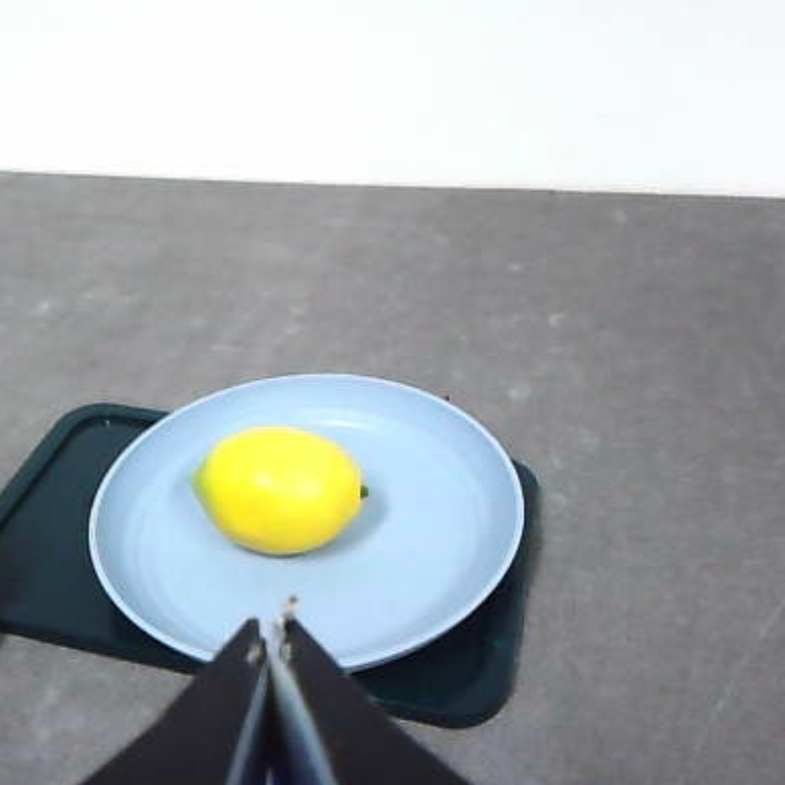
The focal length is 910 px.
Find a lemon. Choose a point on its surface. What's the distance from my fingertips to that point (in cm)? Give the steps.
Where the fingertips would meet: pixel (278, 685), depth ≈ 12.3 cm
Lemon: pixel (280, 488), depth ≈ 39.3 cm
Forward = object depth − fingertip depth = 39.3 − 12.3 = 27.0 cm
Right of the fingertips ≈ 0.3 cm
Down from the fingertips ≈ -2.0 cm
Total distance = √(forward² + right² + down²) = √(27.0² + 0.3² + (-2.0)²) = 27.1 cm
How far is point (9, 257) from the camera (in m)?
0.712
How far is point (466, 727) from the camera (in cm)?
35.9
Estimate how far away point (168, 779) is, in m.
0.085
